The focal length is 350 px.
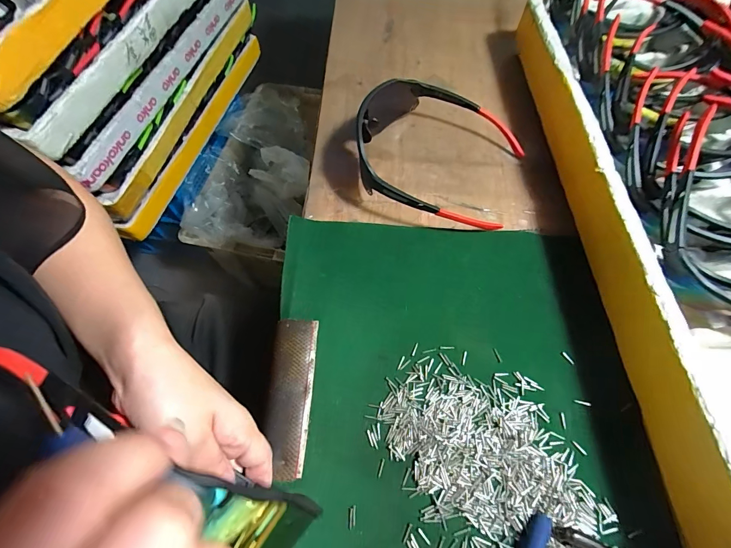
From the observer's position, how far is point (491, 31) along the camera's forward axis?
497 millimetres

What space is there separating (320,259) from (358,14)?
1.297 feet

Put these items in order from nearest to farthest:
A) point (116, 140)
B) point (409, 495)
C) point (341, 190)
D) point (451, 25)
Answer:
point (409, 495) < point (341, 190) < point (451, 25) < point (116, 140)

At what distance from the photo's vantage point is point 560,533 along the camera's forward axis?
0.235 meters

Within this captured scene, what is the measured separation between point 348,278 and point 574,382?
0.209 metres

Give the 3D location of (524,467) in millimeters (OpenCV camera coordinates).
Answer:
(115, 140, 253)

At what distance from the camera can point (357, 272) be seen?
0.328 metres

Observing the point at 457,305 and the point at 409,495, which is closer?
the point at 409,495

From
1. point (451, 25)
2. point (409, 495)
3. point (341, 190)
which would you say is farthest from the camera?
point (451, 25)

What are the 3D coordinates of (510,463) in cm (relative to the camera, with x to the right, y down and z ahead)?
(10.6, 13.8, 25.5)

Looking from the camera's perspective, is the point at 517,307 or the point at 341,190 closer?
the point at 517,307

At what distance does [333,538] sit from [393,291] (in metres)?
0.189

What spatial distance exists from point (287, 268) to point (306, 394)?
0.114 m

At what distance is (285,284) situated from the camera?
32.2 centimetres

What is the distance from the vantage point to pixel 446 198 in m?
0.371

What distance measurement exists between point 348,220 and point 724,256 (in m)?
0.328

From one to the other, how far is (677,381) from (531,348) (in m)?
0.094

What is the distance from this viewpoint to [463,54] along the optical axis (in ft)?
1.573

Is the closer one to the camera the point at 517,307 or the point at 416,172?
the point at 517,307

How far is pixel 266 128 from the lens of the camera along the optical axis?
3.305ft

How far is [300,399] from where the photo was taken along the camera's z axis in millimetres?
274

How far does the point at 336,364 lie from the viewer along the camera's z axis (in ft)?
0.953

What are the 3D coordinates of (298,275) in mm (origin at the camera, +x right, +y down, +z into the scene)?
(-62, 1, 325)
